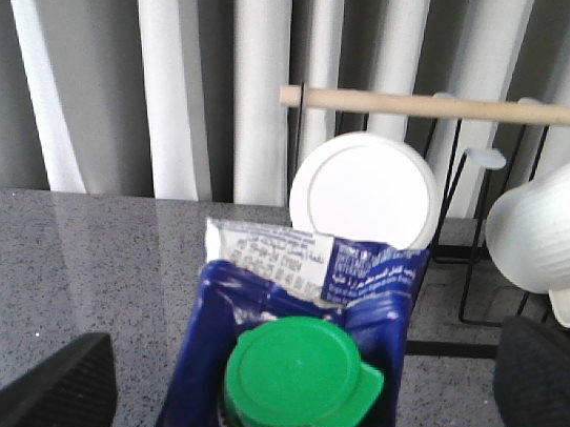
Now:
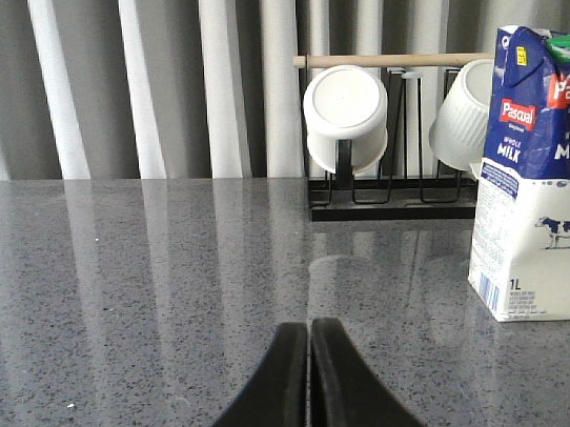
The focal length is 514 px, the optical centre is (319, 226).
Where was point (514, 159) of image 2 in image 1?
out of view
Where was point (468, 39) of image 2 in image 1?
[551, 31]
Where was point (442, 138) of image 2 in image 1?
[512, 251]
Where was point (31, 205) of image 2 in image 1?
out of view
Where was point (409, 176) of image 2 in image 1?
hidden
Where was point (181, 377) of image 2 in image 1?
out of view
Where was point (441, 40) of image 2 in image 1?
[514, 38]
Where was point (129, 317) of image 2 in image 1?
out of view
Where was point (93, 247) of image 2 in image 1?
out of view
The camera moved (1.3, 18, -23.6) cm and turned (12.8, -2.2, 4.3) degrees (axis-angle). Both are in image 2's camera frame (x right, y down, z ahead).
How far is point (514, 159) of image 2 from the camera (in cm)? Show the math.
In image 1: out of view, so can't triangulate
Depth by eye ≈ 35.2 cm
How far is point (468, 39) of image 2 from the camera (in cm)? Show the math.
In image 1: (551, 31)
Lens distortion: small
With the camera's turn undone = (551, 31) rotated by (-12.8, 2.2, -4.3) degrees = (550, 135)
Disparity in y = 135 - 39 = 96 px
Pixels from centre = 135 - 226 = -91 px
Depth = (focal length × move down - pixels from centre × move ahead) / disparity = (514 × 18 - (-91) × (-23.6)) / 96 = (9252 - 2147.6) / 96 = 7104.4 / 96 = 74.0 cm
